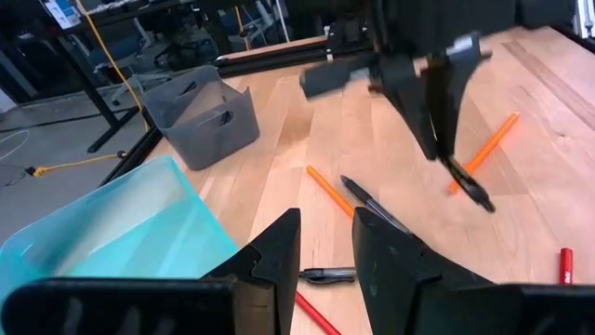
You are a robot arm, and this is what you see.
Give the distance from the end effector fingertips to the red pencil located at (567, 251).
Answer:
24.1 centimeters.
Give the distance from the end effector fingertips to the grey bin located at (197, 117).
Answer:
34.4 centimeters.
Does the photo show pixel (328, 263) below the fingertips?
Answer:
Yes.
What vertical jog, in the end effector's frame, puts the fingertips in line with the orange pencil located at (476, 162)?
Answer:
Down 4.8 centimeters.
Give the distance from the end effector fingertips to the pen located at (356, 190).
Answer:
23.4 centimeters.
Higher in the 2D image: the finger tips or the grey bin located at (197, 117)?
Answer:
The grey bin located at (197, 117).
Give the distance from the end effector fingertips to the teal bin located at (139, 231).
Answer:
35.1 centimeters.
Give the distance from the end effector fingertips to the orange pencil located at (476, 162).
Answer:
28.8 centimeters.
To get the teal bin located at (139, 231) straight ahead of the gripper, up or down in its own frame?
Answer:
Down.
